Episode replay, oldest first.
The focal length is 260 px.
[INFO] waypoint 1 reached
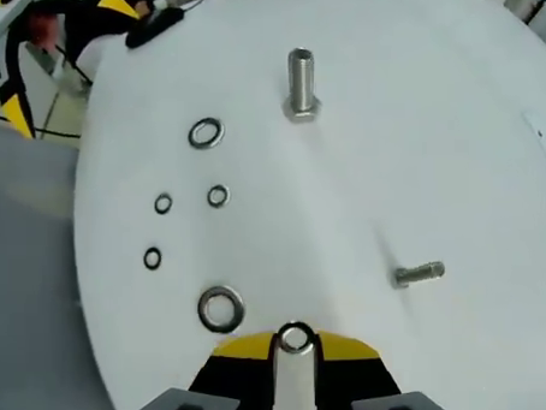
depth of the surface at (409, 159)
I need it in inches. 8
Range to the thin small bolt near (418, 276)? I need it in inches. 5
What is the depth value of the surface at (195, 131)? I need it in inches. 9
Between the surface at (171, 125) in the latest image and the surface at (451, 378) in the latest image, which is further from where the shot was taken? surface at (171, 125) in the latest image
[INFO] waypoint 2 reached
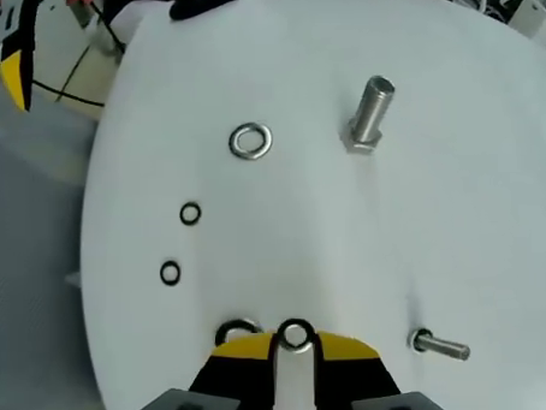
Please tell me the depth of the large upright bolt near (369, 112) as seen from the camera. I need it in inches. 6
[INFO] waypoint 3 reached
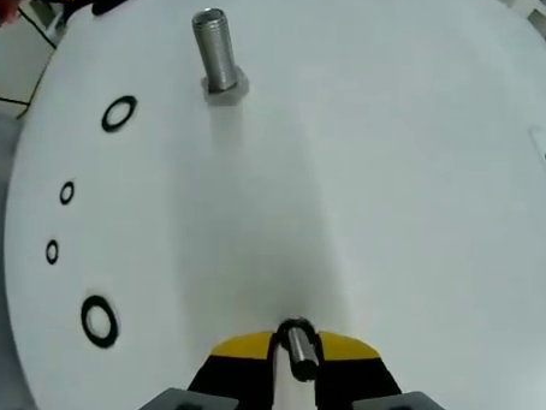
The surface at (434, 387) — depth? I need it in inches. 4
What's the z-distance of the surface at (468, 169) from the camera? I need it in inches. 6
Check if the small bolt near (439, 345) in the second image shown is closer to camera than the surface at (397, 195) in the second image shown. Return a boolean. true
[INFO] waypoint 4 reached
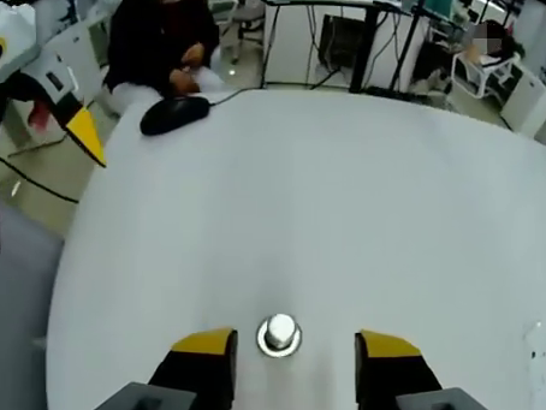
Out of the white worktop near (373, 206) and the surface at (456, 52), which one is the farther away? surface at (456, 52)
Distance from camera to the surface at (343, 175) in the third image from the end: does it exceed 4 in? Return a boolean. true
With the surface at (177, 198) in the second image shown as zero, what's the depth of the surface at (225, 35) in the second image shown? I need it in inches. 3
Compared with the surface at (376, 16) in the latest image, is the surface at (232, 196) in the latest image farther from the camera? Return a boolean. false
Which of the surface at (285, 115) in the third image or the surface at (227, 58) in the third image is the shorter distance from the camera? surface at (227, 58) in the third image
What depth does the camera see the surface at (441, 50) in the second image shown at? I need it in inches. 10
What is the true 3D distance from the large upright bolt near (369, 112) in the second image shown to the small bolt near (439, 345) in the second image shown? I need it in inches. 6
